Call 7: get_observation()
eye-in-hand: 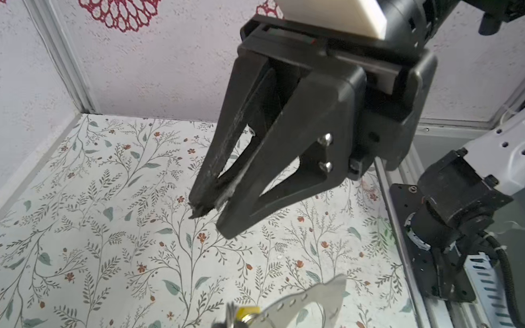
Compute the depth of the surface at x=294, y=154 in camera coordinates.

12.3 centimeters

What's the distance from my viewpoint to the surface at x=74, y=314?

34.5 centimeters

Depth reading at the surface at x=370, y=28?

12.8 centimeters

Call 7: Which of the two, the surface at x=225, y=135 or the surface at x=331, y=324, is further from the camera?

the surface at x=331, y=324

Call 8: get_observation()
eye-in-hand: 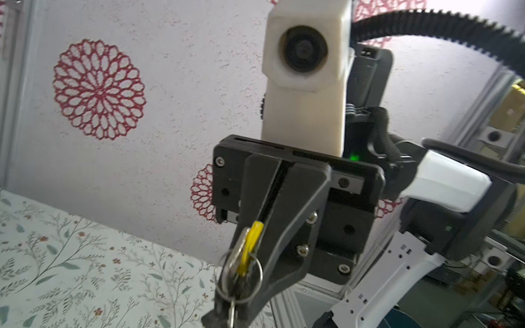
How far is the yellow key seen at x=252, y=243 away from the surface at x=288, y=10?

9.1 centimeters

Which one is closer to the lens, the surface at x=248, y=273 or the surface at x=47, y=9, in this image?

the surface at x=248, y=273

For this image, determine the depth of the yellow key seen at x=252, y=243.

10.7 centimeters

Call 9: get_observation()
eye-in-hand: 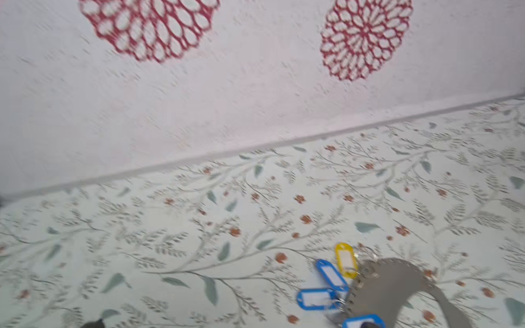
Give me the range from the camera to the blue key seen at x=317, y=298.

31.5 centimeters

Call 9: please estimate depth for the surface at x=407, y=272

34.7 centimeters

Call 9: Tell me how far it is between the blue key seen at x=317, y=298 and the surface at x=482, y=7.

59.2 centimeters

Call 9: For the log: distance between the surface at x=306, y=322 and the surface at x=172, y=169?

33.2 centimeters

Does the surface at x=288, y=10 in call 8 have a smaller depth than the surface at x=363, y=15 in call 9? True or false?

true

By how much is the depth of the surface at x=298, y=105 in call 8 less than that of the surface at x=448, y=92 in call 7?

50.0 centimeters

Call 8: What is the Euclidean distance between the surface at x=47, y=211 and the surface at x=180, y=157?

32.7 centimeters

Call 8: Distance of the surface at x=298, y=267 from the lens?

15.4 centimeters

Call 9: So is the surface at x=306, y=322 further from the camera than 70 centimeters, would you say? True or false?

false

